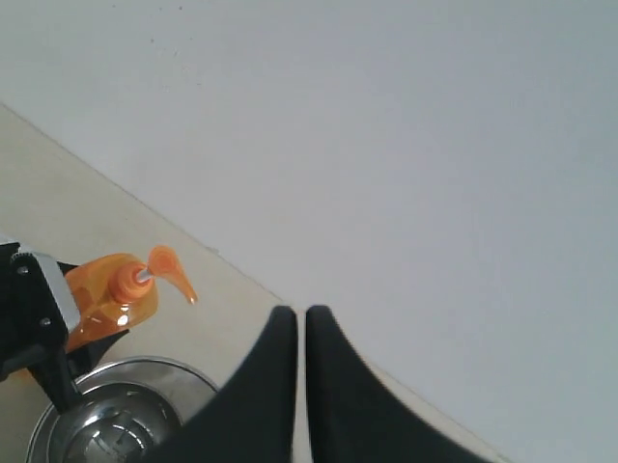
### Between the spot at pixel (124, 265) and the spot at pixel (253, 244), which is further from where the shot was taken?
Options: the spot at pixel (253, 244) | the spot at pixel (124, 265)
the spot at pixel (253, 244)

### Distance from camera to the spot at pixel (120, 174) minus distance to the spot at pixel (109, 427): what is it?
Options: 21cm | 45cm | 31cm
31cm

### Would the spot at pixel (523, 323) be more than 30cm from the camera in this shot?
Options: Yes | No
Yes

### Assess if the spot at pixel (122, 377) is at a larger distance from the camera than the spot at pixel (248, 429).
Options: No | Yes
Yes

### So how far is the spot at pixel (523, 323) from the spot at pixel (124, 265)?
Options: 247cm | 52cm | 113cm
52cm

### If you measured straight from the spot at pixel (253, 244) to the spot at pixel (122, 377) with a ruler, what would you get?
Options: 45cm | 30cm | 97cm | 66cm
30cm

